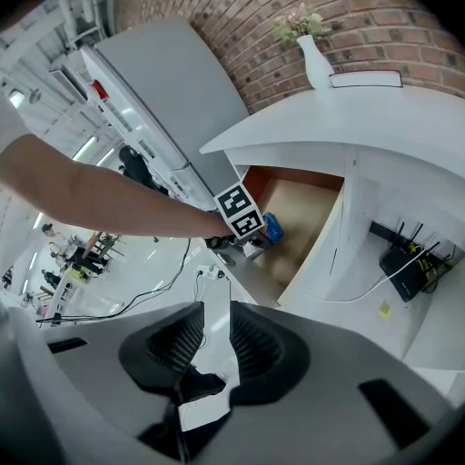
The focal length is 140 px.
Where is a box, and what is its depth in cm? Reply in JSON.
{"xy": [273, 229], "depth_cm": 37.5}
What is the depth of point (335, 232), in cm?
22.0
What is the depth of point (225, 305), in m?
0.885
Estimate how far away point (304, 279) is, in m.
0.230
